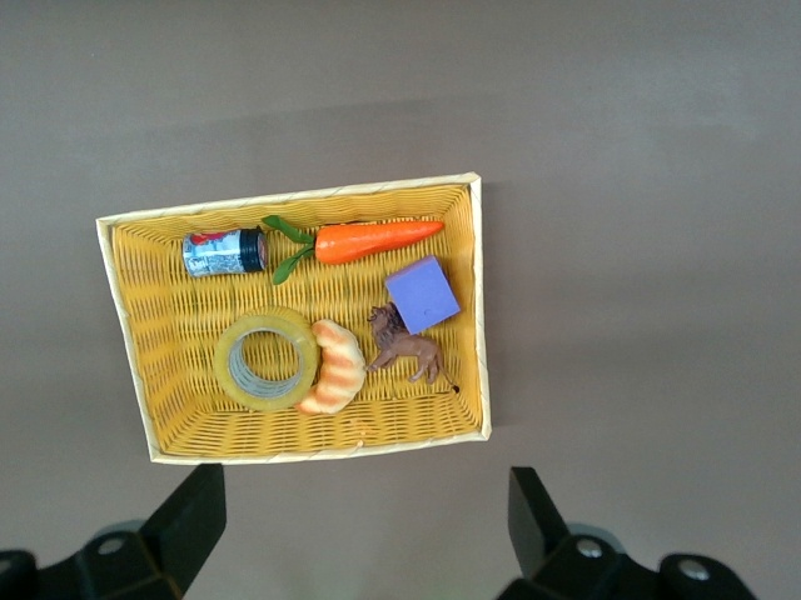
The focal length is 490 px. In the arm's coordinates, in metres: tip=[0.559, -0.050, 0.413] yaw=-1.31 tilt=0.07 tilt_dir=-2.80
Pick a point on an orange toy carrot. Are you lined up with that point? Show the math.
Orange toy carrot: at (376, 240)
Spot straight below the gripper: (388, 296)
Offset right in the picture ≈ -0.011 m
Offset up in the picture ≈ 0.058 m
Picture right, in the arm's axes = (cos(yaw), sin(yaw)) = (cos(-1.31), sin(-1.31)) = (0.258, -0.966)
Picture up, in the arm's axes = (-sin(yaw), cos(yaw)) = (0.966, 0.258)
Move = offset right * picture right + offset up * picture up = -0.011 * (0.258, -0.966) + 0.058 * (0.966, 0.258) = (0.053, 0.026) m
Target = tip + move = (0.559, -0.050) + (0.053, 0.026) = (0.612, -0.024) m
Length of the move = sqrt(0.053^2 + 0.026^2) = 0.059 m
Lined up (within 0.02 m)? 0.059 >= 0.02, so no
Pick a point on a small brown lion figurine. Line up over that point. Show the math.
Small brown lion figurine: at (407, 349)
Spot straight below the gripper: (388, 296)
Offset right in the picture ≈ 0.021 m
Offset up in the picture ≈ -0.065 m
Picture right, in the arm's axes = (cos(yaw), sin(yaw)) = (cos(-1.31), sin(-1.31)) = (0.258, -0.966)
Picture up, in the arm's axes = (-sin(yaw), cos(yaw)) = (0.966, 0.258)
Move = offset right * picture right + offset up * picture up = 0.021 * (0.258, -0.966) + (-0.065) * (0.966, 0.258) = (-0.057, -0.037) m
Target = tip + move = (0.559, -0.050) + (-0.057, -0.037) = (0.502, -0.087) m
Length of the move = sqrt((-0.057)^2 + (-0.037)^2) = 0.068 m
Lined up before the move (within 0.02 m)? 0.068 >= 0.02, so no
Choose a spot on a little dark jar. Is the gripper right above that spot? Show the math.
Little dark jar: at (225, 251)
Spot straight below the gripper: (388, 296)
Offset right in the picture ≈ -0.169 m
Offset up in the picture ≈ 0.050 m
Picture right, in the arm's axes = (cos(yaw), sin(yaw)) = (cos(-1.31), sin(-1.31)) = (0.258, -0.966)
Picture up, in the arm's axes = (-sin(yaw), cos(yaw)) = (0.966, 0.258)
Move = offset right * picture right + offset up * picture up = -0.169 * (0.258, -0.966) + 0.050 * (0.966, 0.258) = (0.005, 0.176) m
Target = tip + move = (0.559, -0.050) + (0.005, 0.176) = (0.564, 0.126) m
Length of the move = sqrt(0.005^2 + 0.176^2) = 0.176 m
Lined up (within 0.02 m)? 0.176 >= 0.02, so no
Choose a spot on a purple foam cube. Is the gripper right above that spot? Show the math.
Purple foam cube: at (423, 294)
Spot straight below the gripper: (388, 296)
Offset right in the picture ≈ 0.038 m
Offset up in the picture ≈ 0.003 m
Picture right, in the arm's axes = (cos(yaw), sin(yaw)) = (cos(-1.31), sin(-1.31)) = (0.258, -0.966)
Picture up, in the arm's axes = (-sin(yaw), cos(yaw)) = (0.966, 0.258)
Move = offset right * picture right + offset up * picture up = 0.038 * (0.258, -0.966) + 0.003 * (0.966, 0.258) = (0.013, -0.036) m
Target = tip + move = (0.559, -0.050) + (0.013, -0.036) = (0.572, -0.086) m
Length of the move = sqrt(0.013^2 + (-0.036)^2) = 0.038 m
Lined up (within 0.02 m)? 0.038 >= 0.02, so no
